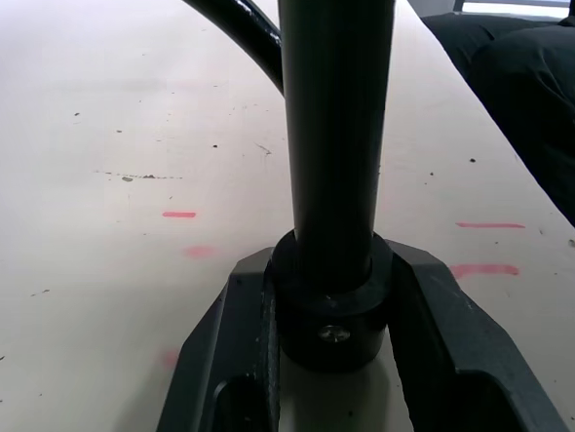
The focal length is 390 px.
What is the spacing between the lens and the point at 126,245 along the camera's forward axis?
0.380 ft

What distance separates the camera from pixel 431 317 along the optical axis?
2.49 inches

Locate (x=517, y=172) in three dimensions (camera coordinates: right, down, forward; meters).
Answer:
(0.088, -0.017, 0.144)

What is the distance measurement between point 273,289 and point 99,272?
59 mm

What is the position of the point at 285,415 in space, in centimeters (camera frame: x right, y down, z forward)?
(0.0, 4.4, 8.4)

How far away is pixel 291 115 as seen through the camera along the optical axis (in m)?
0.062

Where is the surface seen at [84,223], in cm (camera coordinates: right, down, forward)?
(-6.5, 0.3, 12.3)

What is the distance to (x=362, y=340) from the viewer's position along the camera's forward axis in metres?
0.078

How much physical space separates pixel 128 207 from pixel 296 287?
0.077m

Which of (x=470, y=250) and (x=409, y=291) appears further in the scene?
(x=470, y=250)

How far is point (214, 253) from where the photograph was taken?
113mm

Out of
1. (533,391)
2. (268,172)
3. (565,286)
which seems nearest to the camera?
(533,391)

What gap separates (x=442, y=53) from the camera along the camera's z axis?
0.753 feet

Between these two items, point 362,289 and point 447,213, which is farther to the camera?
point 447,213

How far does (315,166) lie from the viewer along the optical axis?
6.3 cm

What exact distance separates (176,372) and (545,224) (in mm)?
120

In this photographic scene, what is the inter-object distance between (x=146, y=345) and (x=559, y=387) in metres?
0.096

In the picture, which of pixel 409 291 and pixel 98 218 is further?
pixel 98 218

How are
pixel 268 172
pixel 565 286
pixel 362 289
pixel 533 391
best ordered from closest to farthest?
1. pixel 533 391
2. pixel 362 289
3. pixel 565 286
4. pixel 268 172

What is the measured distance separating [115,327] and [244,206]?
0.053 meters

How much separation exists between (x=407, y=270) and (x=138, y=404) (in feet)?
0.215

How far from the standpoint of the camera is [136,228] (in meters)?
0.121

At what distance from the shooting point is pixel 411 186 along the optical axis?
13.7 cm
